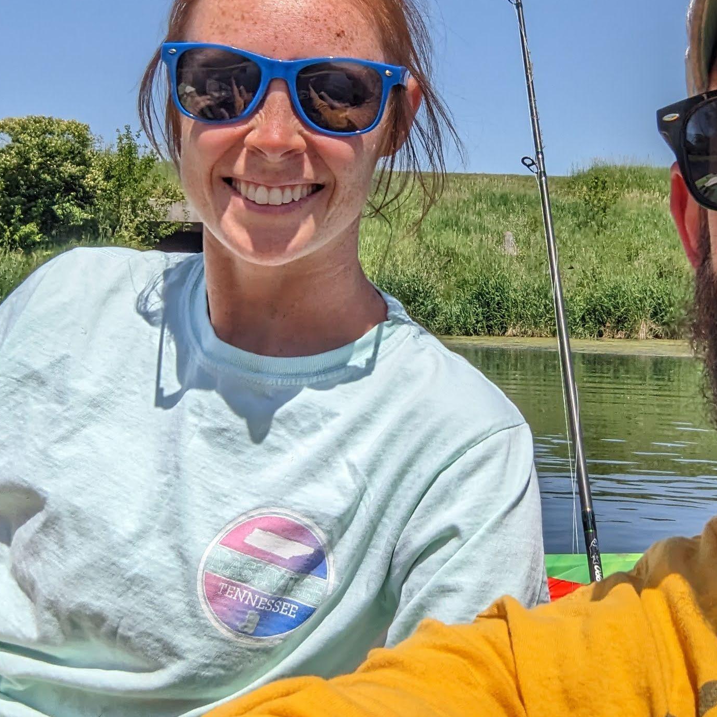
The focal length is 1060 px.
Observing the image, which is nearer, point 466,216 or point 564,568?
point 564,568

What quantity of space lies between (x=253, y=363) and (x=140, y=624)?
30cm

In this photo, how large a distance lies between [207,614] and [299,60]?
2.04 feet

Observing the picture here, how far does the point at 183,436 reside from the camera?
1.20 meters

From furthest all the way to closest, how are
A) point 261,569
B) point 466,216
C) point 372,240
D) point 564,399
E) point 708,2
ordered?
point 466,216
point 564,399
point 372,240
point 261,569
point 708,2

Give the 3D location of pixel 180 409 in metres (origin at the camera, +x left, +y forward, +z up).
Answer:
(0.20, 1.22, -0.05)

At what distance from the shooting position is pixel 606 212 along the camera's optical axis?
5790 millimetres

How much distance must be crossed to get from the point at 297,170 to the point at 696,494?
4570 millimetres

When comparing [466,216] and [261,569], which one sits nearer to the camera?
[261,569]

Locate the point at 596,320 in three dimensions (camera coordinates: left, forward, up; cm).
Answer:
(-216, 944, 34)

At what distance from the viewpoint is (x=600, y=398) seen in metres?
8.85

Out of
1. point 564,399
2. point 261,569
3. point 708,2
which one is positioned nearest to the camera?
point 708,2

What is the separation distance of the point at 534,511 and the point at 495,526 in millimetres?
83

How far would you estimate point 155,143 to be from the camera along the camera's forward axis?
1410 mm

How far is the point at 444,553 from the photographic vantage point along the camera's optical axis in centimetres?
108

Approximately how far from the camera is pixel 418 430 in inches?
44.8

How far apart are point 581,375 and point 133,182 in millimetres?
6061

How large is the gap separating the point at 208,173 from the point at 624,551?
8.05 ft

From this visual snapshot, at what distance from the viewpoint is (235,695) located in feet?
3.85

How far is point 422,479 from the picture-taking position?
112 centimetres

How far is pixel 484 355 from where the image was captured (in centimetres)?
943

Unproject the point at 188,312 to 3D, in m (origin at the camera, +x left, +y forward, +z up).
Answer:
(0.20, 1.29, 0.06)
